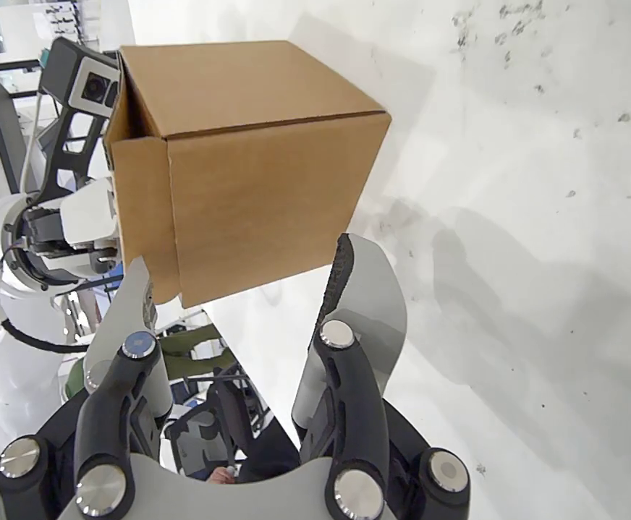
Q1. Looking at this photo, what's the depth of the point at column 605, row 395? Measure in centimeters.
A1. 9.2

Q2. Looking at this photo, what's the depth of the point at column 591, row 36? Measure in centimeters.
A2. 7.5

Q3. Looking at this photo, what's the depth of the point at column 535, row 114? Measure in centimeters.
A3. 8.9

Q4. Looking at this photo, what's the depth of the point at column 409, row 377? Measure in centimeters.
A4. 15.6

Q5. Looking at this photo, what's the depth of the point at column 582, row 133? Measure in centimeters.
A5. 8.2

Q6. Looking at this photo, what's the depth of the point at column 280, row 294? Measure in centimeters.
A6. 26.2

